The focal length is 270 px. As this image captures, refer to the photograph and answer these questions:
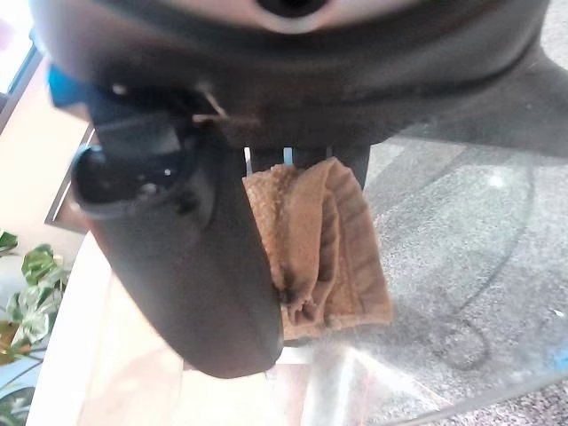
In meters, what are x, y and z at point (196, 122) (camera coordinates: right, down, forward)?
(-0.016, -0.020, 0.051)

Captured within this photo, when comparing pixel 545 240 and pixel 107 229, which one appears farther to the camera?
pixel 545 240

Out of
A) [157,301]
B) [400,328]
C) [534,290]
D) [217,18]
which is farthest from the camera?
[400,328]

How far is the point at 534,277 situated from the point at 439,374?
186 millimetres

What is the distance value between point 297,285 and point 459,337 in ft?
1.361

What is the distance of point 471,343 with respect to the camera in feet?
1.224

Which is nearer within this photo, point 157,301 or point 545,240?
point 157,301

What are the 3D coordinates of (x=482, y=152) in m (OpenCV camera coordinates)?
(0.332, -0.121, 0.442)

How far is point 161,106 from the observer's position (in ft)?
0.157

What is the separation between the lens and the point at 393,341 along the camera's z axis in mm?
456

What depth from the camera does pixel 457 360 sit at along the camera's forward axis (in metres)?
0.379

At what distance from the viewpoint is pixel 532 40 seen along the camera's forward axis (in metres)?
0.047

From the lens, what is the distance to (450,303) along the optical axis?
16.02 inches

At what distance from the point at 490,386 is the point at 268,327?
421 millimetres

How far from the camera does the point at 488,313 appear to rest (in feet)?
1.208

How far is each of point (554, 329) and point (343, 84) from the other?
1.444 ft

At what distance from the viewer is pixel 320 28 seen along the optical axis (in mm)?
39
